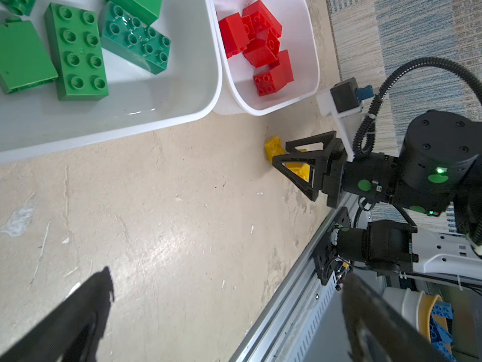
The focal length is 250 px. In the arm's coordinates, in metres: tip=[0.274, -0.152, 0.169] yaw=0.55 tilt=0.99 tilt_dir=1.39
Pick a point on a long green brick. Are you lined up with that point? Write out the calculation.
Long green brick: pixel (72, 26)
Going straight down, the gripper lands at: (84, 242)
Gap right in the picture: about -0.032 m
Gap up in the picture: about 0.154 m
Picture right, in the arm's axes = (cos(yaw), sin(yaw)) = (cos(0.55), sin(0.55)) = (0.853, 0.523)
Picture up, in the arm's axes = (-sin(yaw), cos(yaw)) = (-0.523, 0.853)
Move = gap right * picture right + gap up * picture up = -0.032 * (0.853, 0.523) + 0.154 * (-0.523, 0.853) = (-0.108, 0.115) m
Goal = tip + move = (0.274, -0.152) + (-0.108, 0.115) = (0.166, -0.037) m
Length of the move = sqrt((-0.108)^2 + 0.115^2) = 0.158 m
Lined up (within 0.02 m)? 0.158 >= 0.02, so no
